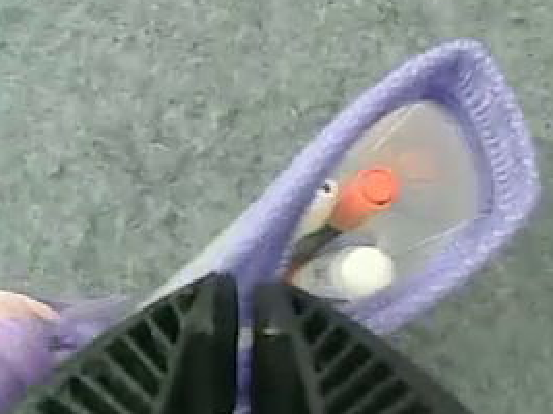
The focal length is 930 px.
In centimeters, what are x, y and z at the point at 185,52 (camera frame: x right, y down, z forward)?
(-3.5, -6.0, 36.0)

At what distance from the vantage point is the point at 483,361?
323 millimetres

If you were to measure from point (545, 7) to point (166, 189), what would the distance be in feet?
0.523

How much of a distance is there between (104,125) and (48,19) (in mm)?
51

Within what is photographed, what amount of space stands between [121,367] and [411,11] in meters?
0.270

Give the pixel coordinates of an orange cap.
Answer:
(369,187)

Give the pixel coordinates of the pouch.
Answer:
[458, 100]

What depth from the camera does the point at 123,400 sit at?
0.353ft

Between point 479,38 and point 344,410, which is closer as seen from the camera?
point 344,410

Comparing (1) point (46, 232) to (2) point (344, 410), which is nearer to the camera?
(2) point (344, 410)

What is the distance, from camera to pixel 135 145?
353 mm

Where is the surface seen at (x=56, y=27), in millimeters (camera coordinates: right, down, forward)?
(-86, -71, 367)

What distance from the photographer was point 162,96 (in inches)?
14.04

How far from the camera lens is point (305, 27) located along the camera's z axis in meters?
0.357

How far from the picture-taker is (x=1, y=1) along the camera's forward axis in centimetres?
37.2

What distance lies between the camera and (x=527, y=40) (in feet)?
1.139

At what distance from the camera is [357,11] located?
0.357 meters

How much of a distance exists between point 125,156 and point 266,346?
243 mm
